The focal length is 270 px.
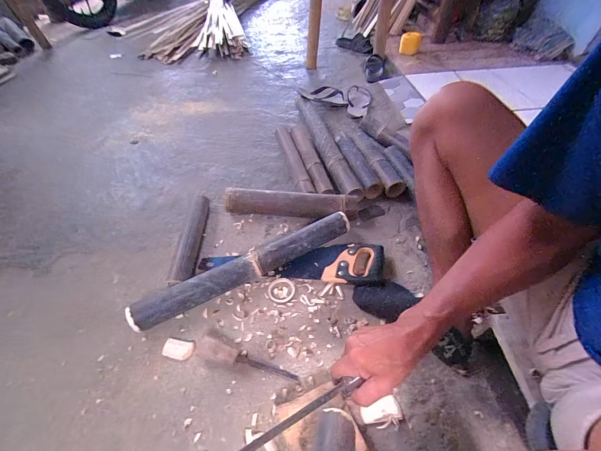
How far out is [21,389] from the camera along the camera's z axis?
531 mm

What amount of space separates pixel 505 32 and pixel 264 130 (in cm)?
138.0

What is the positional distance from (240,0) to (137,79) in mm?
1253

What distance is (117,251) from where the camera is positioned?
747 millimetres

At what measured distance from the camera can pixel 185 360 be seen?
54.8 centimetres

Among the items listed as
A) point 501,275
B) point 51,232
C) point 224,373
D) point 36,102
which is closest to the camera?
point 501,275

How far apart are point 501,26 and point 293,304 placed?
1.789 metres

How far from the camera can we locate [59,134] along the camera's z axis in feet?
3.763

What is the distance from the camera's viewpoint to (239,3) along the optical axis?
201.4cm

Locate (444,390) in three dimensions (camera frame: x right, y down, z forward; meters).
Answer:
(0.265, 0.305, 0.501)

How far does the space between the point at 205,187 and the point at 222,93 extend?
0.652 meters

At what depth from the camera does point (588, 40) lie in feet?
4.062

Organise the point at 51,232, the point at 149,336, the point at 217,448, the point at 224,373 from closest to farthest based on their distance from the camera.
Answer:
the point at 217,448 → the point at 224,373 → the point at 149,336 → the point at 51,232

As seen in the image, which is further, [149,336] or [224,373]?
[149,336]

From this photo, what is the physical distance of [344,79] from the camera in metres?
1.346

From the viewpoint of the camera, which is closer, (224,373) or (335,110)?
(224,373)

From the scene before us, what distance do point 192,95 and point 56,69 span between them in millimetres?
848

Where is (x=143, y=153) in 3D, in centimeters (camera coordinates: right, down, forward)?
(-59.5, -27.4, 103.1)

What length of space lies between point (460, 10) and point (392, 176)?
1.342 metres

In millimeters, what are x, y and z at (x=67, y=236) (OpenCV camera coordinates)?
(-674, 30, 784)

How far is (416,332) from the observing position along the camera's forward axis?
355mm

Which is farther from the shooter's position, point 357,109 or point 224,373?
point 357,109

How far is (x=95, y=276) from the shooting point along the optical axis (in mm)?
699
